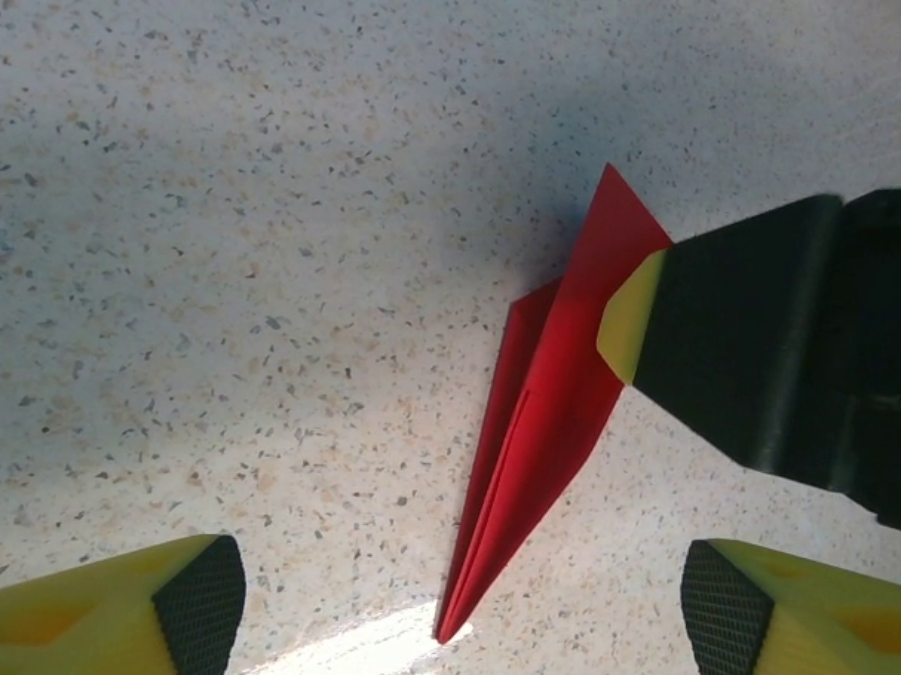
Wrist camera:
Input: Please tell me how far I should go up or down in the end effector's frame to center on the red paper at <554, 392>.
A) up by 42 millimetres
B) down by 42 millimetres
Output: B)
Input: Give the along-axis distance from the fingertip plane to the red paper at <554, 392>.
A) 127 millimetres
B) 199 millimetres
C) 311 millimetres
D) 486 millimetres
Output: A)
